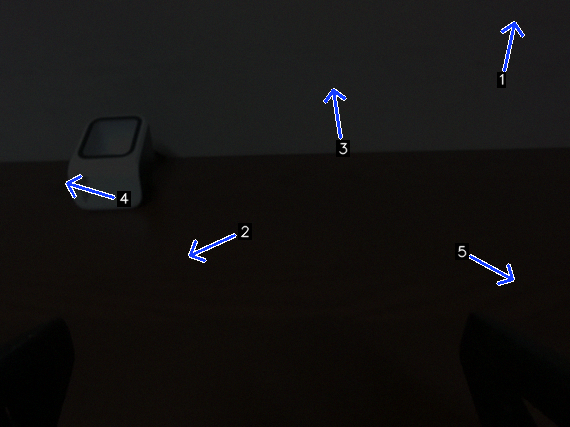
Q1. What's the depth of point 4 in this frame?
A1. 54.1 cm.

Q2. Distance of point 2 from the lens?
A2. 39.5 cm.

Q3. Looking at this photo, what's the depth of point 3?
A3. 56.0 cm.

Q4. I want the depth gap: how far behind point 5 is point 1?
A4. 15.9 cm.

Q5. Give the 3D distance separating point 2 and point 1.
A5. 51.1 cm.

